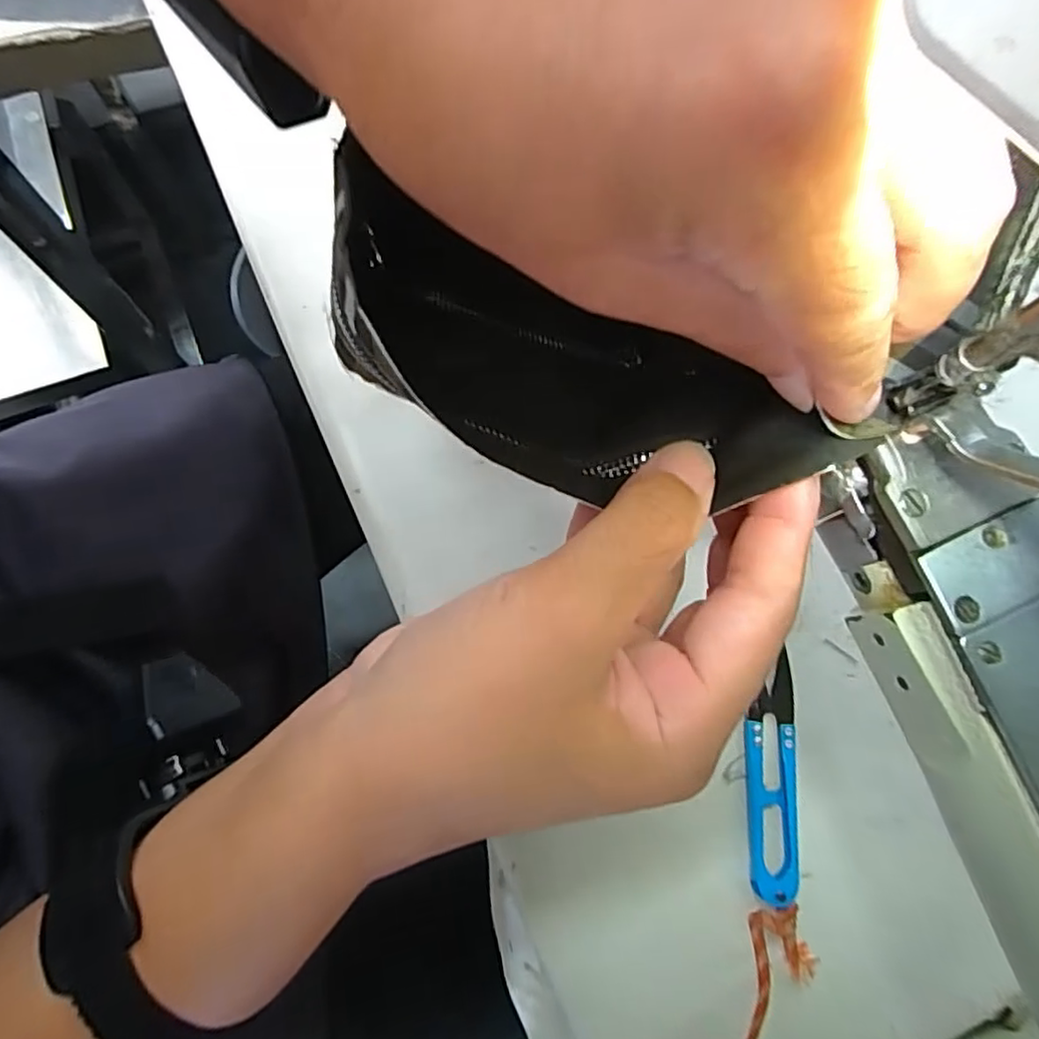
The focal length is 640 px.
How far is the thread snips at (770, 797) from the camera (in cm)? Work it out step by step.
Endpoints: (781, 650), (788, 908)
Real size ≈ 10.8 cm
Size in the image = √((788 − 781)² + (908 − 650)²) = 258 px
Distance = focal length × real size / size in the image = 640 × 10.8 / 258 = 26.8 cm
